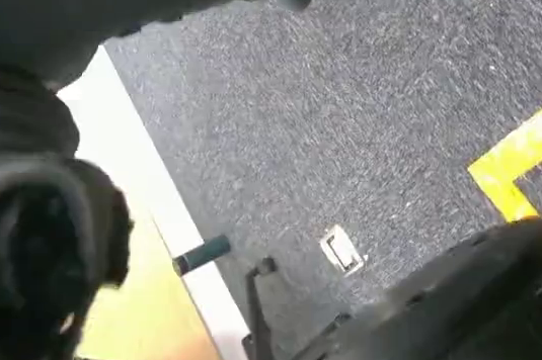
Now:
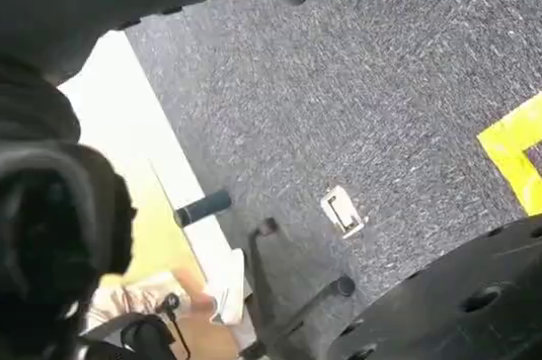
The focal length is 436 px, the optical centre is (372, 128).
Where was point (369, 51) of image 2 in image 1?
[359, 91]
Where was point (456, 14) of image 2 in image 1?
[439, 53]
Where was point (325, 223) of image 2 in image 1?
[325, 264]
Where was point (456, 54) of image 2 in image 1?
[442, 90]
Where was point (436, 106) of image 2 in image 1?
[426, 141]
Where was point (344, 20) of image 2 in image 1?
[335, 63]
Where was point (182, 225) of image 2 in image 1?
[181, 272]
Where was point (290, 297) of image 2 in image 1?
[290, 341]
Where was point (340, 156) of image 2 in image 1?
[337, 195]
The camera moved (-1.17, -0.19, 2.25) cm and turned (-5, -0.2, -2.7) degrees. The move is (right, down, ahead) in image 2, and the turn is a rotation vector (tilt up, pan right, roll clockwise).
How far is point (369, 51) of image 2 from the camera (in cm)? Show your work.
Match in image 1: (359, 91)
Lens distortion: small
Without the rotation = (359, 91) rotated by (5, 0.2, 2.7) degrees = (363, 52)
Shift in x = 363 - 369 = -6 px, too small to triangulate
Estimated depth ≈ 87.3 cm
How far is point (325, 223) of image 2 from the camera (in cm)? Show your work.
Match in image 1: (325, 264)
Lens distortion: small
Without the rotation = (325, 264) rotated by (5, 0.2, 2.7) degrees = (322, 221)
Shift in x = 322 - 325 = -3 px, too small to triangulate
Estimated depth ≈ 118.5 cm
